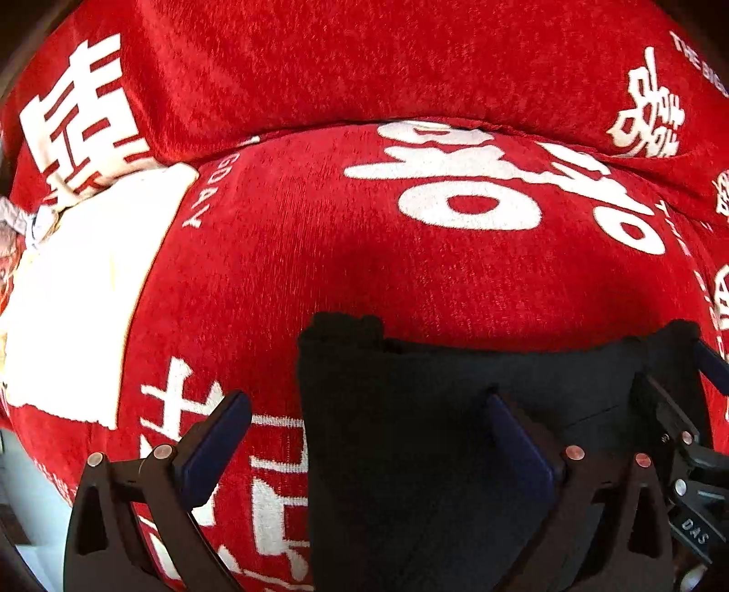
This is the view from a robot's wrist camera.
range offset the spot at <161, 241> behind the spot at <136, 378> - 7.4 cm.
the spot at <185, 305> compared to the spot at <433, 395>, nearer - The spot at <433, 395>.
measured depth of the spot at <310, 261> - 19.2 cm.
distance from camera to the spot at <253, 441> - 14.2 cm.
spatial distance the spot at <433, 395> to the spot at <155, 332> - 21.2 cm.
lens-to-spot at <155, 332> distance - 18.3 cm.
